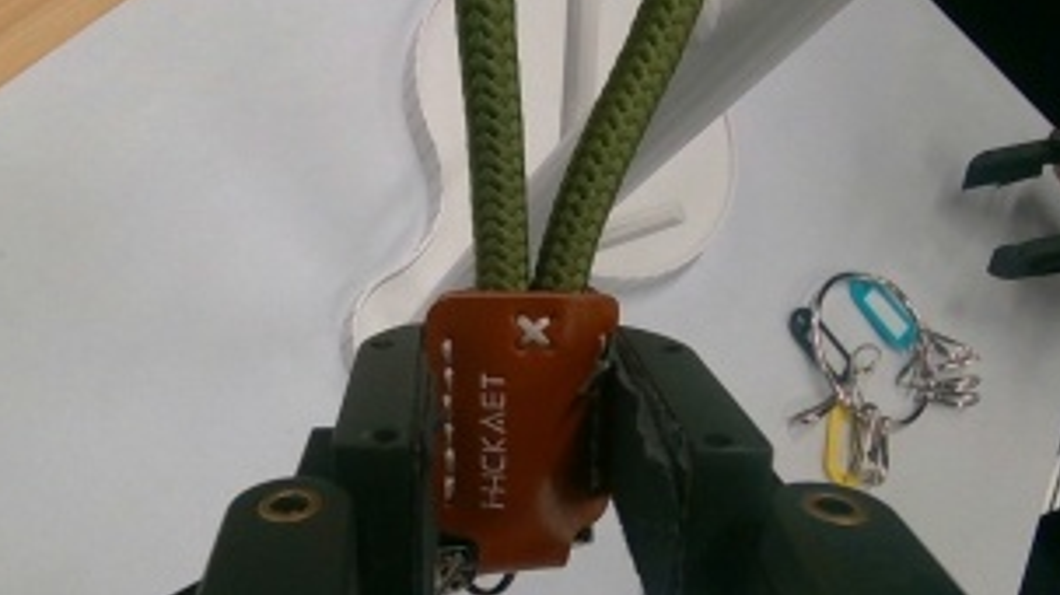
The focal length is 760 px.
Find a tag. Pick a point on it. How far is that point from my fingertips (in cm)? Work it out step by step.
Where the fingertips would meet: at (506, 370), depth ≈ 10.8 cm
Tag: at (516, 341), depth ≈ 10.2 cm
Ahead = object depth − fingertip depth = 10.2 − 10.8 = -0.6 cm
Right of the fingertips ≈ 0.1 cm
Down from the fingertips ≈ -0.4 cm
Straight-line distance = √(ahead² + right² + down²) = √((-0.6)² + 0.1² + (-0.4)²) = 0.7 cm
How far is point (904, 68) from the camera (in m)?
0.48
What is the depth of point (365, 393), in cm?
9.0
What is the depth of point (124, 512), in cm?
24.9
